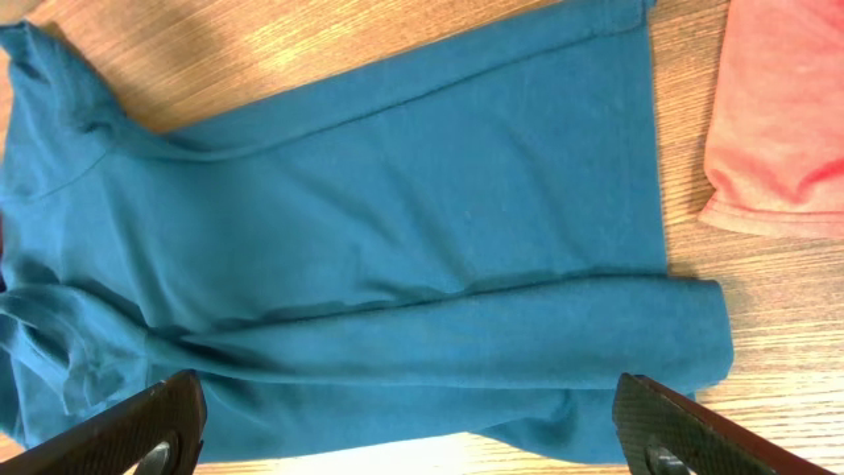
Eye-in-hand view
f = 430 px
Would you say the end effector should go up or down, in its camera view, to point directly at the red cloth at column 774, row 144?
up

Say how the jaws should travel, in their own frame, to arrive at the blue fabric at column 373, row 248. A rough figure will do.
37 millimeters left, then 82 millimeters down, then 239 millimeters forward

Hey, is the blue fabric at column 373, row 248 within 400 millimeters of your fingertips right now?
yes

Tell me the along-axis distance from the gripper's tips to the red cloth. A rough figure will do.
183 millimeters

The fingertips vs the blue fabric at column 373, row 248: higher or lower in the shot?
lower

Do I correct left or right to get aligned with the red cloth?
right

